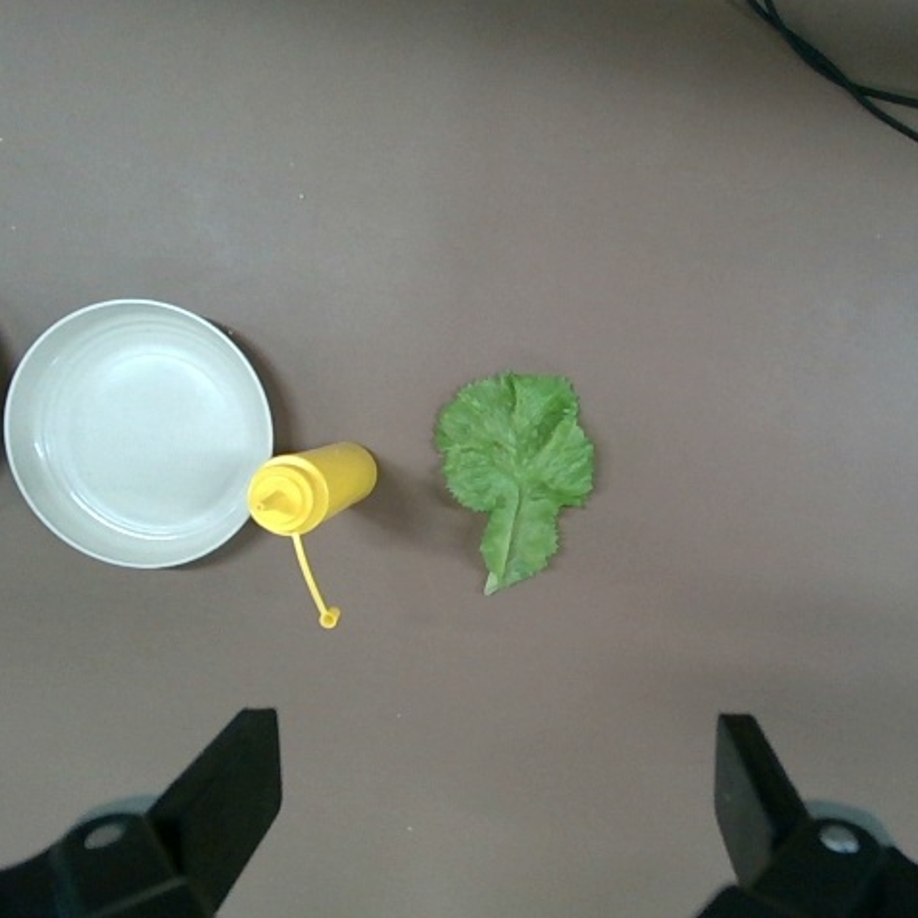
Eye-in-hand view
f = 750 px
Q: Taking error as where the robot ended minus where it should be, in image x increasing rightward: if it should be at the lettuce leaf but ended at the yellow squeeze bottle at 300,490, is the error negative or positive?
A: Negative.
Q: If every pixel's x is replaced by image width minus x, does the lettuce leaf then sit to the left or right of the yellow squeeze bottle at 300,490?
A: Left.
